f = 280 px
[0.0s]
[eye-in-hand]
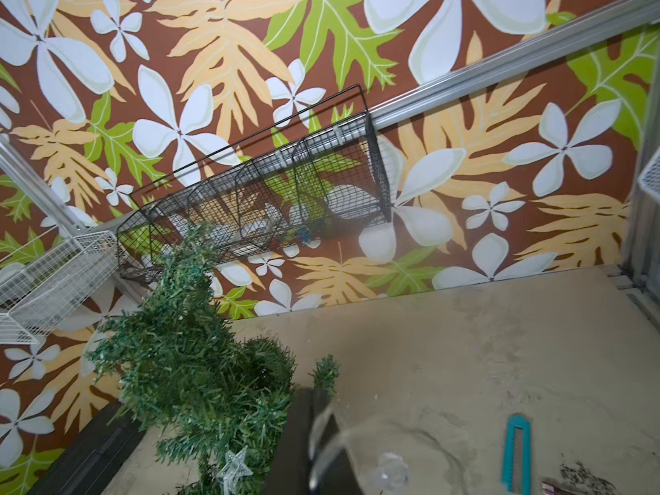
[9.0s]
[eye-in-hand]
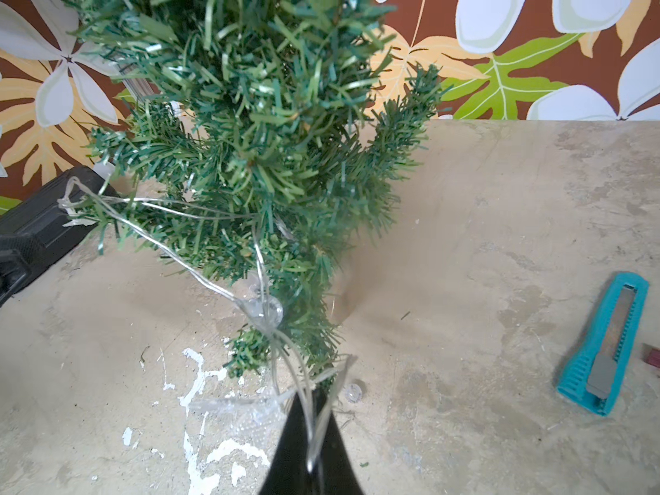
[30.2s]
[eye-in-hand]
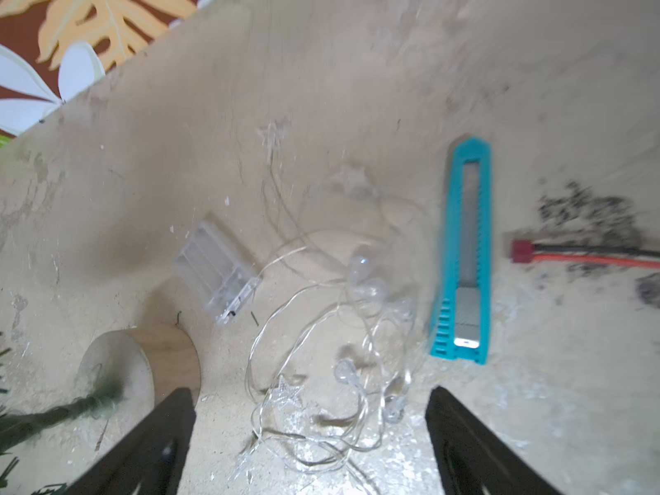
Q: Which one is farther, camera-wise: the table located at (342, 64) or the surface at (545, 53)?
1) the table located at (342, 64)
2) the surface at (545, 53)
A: 1) the table located at (342, 64)
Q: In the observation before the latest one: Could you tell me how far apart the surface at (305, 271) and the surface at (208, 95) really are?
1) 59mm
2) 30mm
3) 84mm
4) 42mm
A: 3) 84mm
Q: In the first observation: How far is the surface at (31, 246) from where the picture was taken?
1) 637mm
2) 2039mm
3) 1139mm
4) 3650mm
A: 1) 637mm
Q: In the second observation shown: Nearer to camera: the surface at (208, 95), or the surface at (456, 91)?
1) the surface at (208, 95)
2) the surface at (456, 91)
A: 1) the surface at (208, 95)
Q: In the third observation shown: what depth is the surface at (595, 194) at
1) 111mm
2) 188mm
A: 2) 188mm
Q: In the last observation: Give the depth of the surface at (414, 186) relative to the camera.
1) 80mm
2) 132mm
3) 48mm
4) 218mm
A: 4) 218mm
